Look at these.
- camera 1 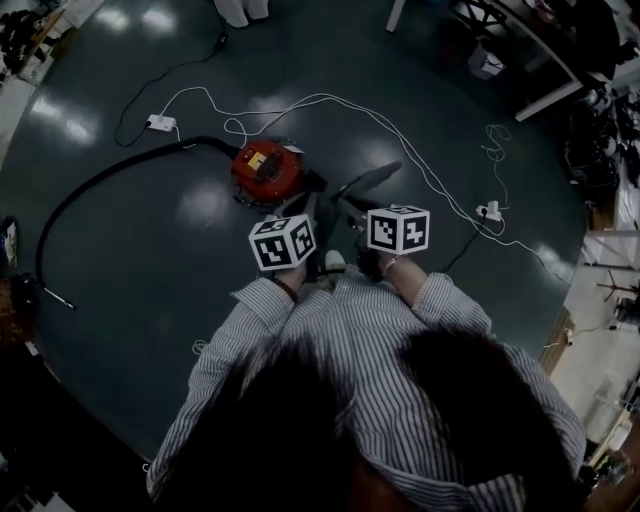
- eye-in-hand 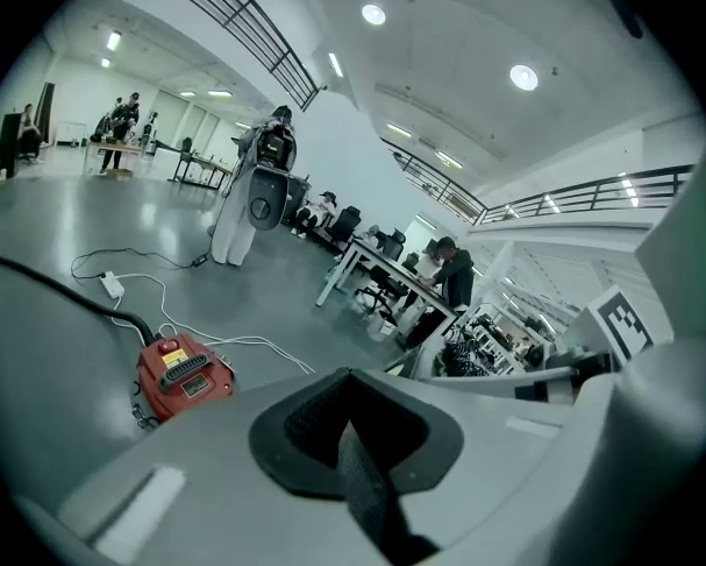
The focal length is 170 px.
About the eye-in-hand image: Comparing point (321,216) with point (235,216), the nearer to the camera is point (235,216).
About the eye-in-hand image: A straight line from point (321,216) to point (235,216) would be 2.59 m long.
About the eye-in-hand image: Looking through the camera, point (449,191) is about 4.82 m away.
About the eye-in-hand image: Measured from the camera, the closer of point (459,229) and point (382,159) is point (382,159).
